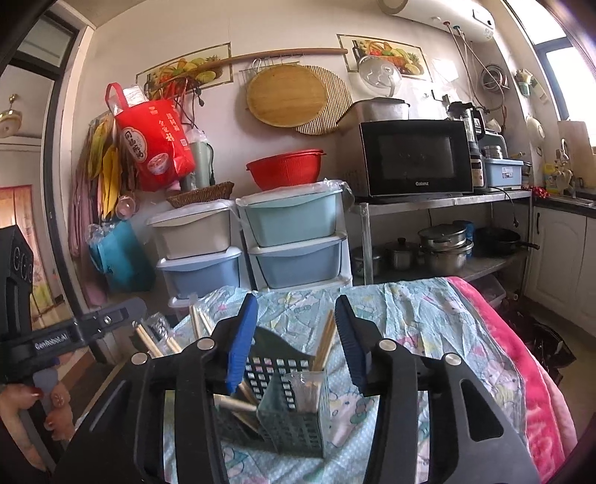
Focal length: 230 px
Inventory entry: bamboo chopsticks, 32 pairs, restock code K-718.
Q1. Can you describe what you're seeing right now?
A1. I see a cluttered kitchen with a cloth-covered table holding a perforated utensil basket in front of my gripper, with stacked plastic bins, a microwave on a metal shelf and pots behind it.

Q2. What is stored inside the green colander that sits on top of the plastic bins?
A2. The colander there is red, not green.

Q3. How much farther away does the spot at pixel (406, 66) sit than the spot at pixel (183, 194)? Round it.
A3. Depth difference is 18 centimetres.

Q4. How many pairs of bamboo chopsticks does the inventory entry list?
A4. The entry lists 32 pairs of bamboo chopsticks.

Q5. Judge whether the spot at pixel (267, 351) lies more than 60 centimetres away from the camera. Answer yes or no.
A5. No

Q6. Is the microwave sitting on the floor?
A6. No, it's on a metal shelf.

